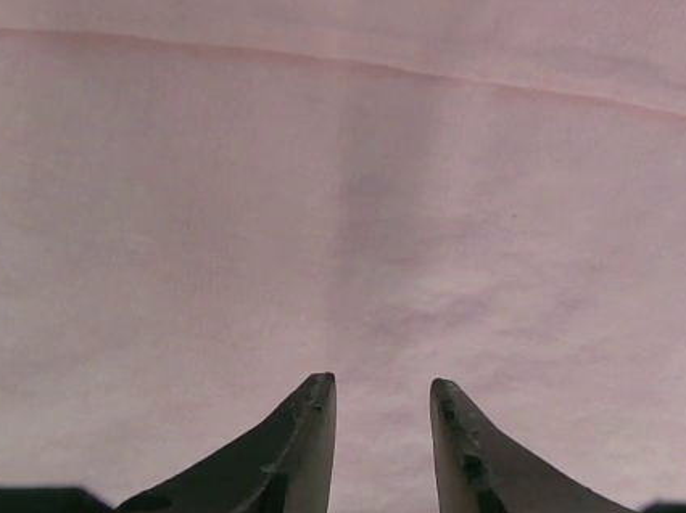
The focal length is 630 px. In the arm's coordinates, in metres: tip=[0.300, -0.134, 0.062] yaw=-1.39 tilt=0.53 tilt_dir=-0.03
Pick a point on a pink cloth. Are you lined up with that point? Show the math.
Pink cloth: at (388, 195)
Going straight down, the gripper lands at: (364, 319)
Offset right in the image ≈ 0.007 m
Offset up in the image ≈ 0.039 m
Image right, in the arm's axes = (cos(yaw), sin(yaw)) = (cos(-1.39), sin(-1.39)) = (0.180, -0.984)
Image up, in the arm's axes = (-sin(yaw), cos(yaw)) = (0.984, 0.180)
Move = offset right × image right + offset up × image up = 0.007 × (0.180, -0.984) + 0.039 × (0.984, 0.180) = (0.040, 0.000) m
Goal = tip + move = (0.300, -0.134) + (0.040, 0.000) = (0.340, -0.134) m
Distance to move = √(0.040² + 0.000²) = 0.040 m
Lined up (within 0.02 m)? 0.040 ≥ 0.02, so no
